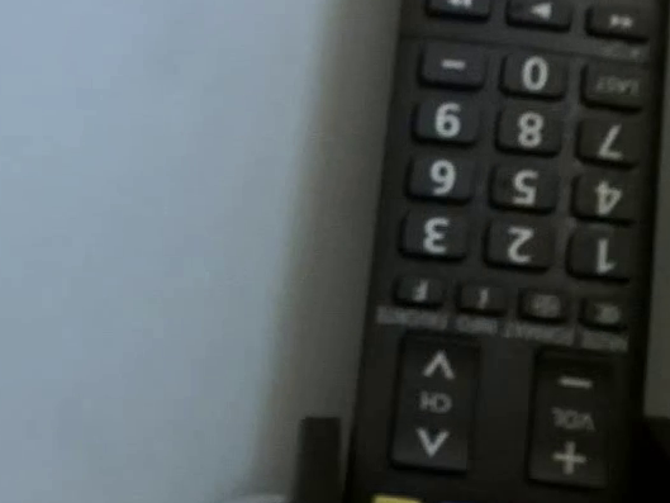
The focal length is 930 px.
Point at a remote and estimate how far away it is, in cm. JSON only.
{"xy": [499, 385], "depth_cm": 15.4}
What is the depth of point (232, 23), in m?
0.193
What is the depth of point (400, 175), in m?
0.162
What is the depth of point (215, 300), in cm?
18.7
